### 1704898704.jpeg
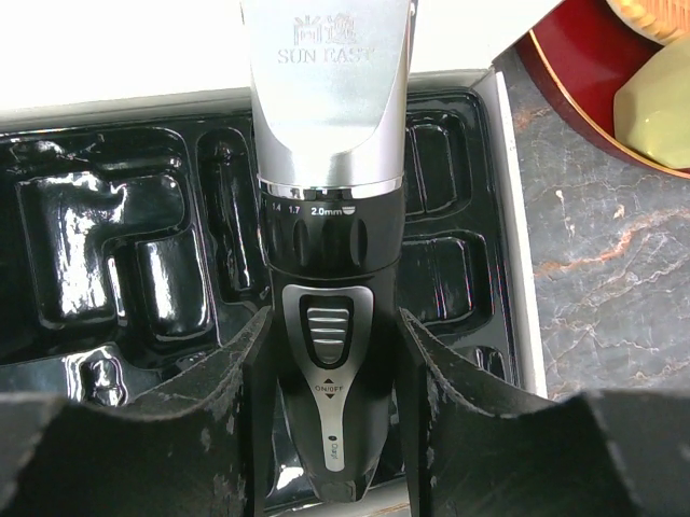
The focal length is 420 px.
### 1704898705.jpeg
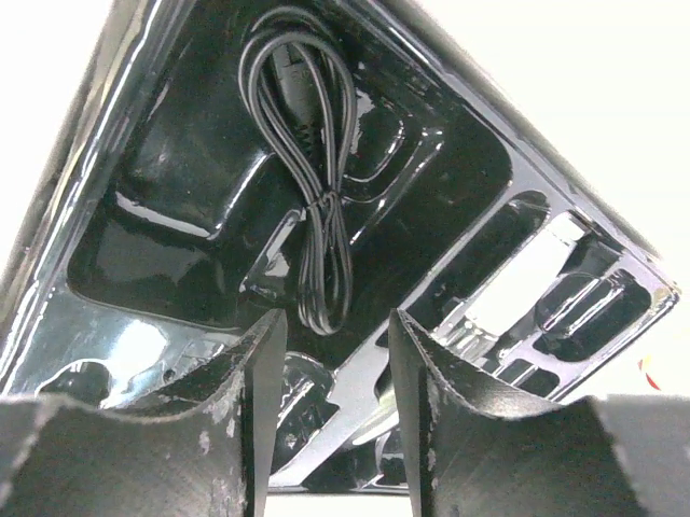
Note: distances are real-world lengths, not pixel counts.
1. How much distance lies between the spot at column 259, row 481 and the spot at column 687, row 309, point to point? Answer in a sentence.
The spot at column 259, row 481 and the spot at column 687, row 309 sit about 22.5 cm from each other.
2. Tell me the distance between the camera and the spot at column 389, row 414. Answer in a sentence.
Measured from the camera, the spot at column 389, row 414 is 20.0 cm away.
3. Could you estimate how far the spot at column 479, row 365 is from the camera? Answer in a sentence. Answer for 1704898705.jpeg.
The estimated depth of the spot at column 479, row 365 from the camera is 19.6 cm.
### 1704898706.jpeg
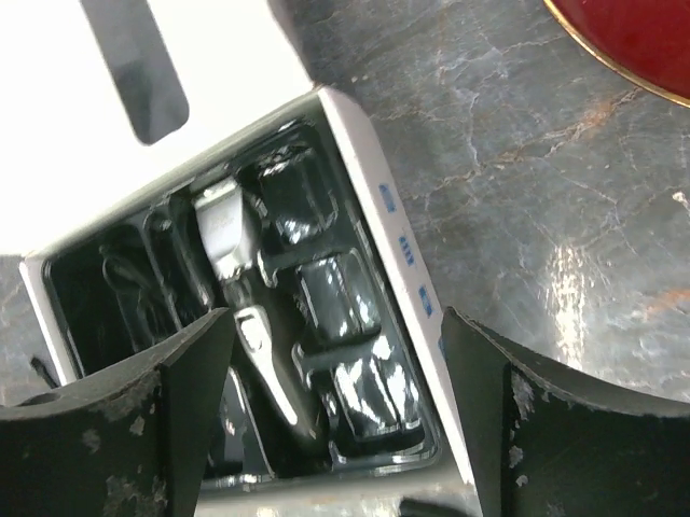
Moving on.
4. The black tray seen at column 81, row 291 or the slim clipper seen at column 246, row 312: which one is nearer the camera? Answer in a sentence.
Of the black tray seen at column 81, row 291 and the slim clipper seen at column 246, row 312, nearest the camera position is the slim clipper.
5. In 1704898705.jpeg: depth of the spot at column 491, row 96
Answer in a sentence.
The spot at column 491, row 96 appears at a camera distance of 11.4 cm.
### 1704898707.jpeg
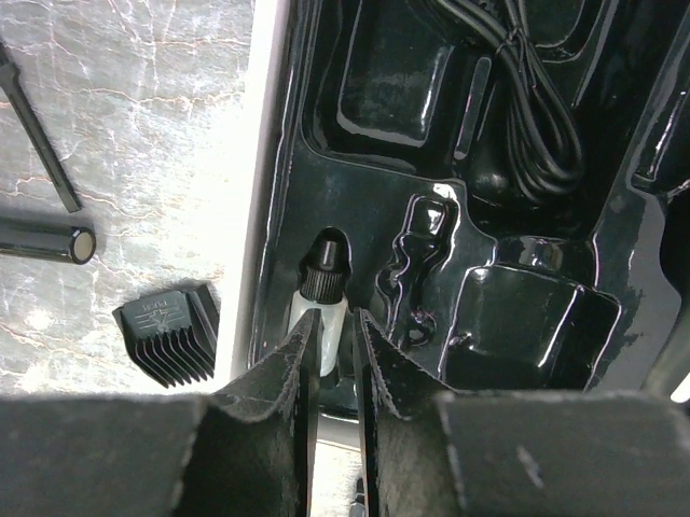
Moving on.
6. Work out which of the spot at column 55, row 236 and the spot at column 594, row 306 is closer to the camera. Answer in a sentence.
From the camera's viewpoint, the closer of the spot at column 55, row 236 and the spot at column 594, row 306 is the spot at column 594, row 306.
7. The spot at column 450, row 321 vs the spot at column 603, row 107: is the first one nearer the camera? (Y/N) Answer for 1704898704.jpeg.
Y
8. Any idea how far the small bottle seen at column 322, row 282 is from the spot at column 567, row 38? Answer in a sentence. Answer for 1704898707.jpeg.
Taking depth into account, the small bottle seen at column 322, row 282 and the spot at column 567, row 38 are 12.4 cm apart.
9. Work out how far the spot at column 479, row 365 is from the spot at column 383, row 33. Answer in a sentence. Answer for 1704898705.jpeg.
The distance separating the spot at column 479, row 365 and the spot at column 383, row 33 is roughly 15.1 cm.
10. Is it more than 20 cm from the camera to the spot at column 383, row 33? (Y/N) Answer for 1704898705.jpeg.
N
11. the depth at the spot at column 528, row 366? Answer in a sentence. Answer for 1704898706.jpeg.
From where the picture was taken, the spot at column 528, row 366 is about 9.1 cm away.
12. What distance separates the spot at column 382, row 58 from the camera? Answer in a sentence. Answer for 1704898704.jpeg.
Seen from the camera, the spot at column 382, row 58 lies at a depth of 9.1 cm.
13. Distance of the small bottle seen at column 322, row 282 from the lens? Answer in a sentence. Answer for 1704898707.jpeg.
The camera is separated from the small bottle seen at column 322, row 282 by 14.5 cm.
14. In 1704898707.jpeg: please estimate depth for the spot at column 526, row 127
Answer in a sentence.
The estimated depth of the spot at column 526, row 127 from the camera is 14.0 cm.
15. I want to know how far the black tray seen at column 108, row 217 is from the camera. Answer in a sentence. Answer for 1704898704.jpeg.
The black tray seen at column 108, row 217 has a depth from the camera of 19.1 cm.
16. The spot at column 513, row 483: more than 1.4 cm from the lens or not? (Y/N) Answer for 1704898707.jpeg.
Y
